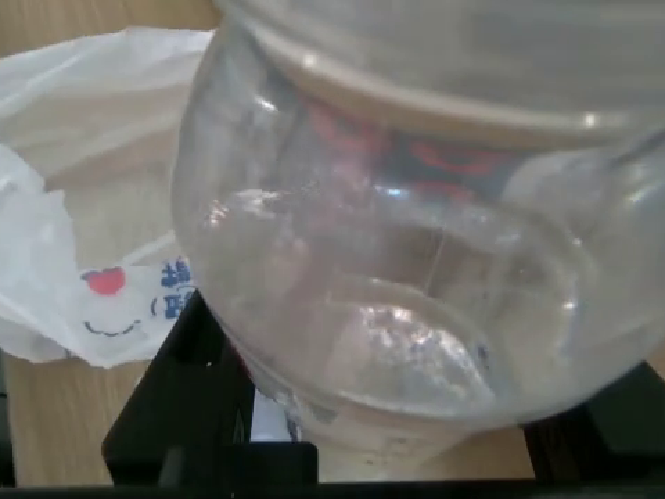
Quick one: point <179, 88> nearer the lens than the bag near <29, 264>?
No
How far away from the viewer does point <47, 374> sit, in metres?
Estimated at 0.320 m.
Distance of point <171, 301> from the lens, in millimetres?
Roughly 355 mm.
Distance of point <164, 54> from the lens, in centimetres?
36.8 cm.
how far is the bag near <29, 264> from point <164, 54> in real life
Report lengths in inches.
Around 7.9 in, point to point.
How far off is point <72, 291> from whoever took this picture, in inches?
I'd say 10.6 in.
